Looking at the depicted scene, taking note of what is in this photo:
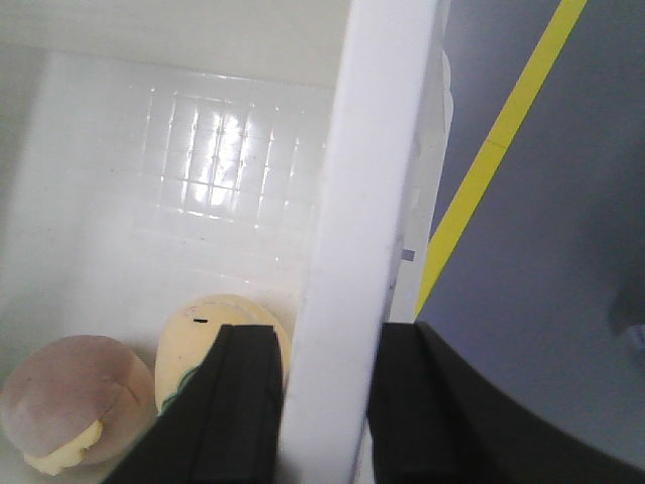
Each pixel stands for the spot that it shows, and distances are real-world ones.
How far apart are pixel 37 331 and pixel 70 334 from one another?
0.031m

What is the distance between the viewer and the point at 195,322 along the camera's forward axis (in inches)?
11.77

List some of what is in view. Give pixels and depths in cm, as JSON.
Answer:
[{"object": "pinkish ball", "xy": [71, 398], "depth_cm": 26.4}]

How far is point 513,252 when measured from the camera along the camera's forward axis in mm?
1189

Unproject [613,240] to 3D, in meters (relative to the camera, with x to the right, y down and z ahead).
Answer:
(0.644, 0.033, 1.112)

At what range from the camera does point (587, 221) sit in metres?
1.133

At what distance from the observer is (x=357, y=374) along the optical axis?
0.088m

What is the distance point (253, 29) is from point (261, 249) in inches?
5.50

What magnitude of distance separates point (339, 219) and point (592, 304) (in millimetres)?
1175

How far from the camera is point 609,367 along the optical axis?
1067 millimetres

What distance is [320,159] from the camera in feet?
1.132

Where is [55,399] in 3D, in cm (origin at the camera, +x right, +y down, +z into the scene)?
(-14.2, 9.3, 26.8)

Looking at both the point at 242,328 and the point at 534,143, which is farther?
the point at 534,143

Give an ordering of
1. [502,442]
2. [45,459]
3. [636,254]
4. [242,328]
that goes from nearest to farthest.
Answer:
[502,442]
[242,328]
[45,459]
[636,254]

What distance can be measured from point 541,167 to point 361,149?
1138 mm

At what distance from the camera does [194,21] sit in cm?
27.8

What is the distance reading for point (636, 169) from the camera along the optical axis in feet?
3.531

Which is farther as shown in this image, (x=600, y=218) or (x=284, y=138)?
(x=600, y=218)
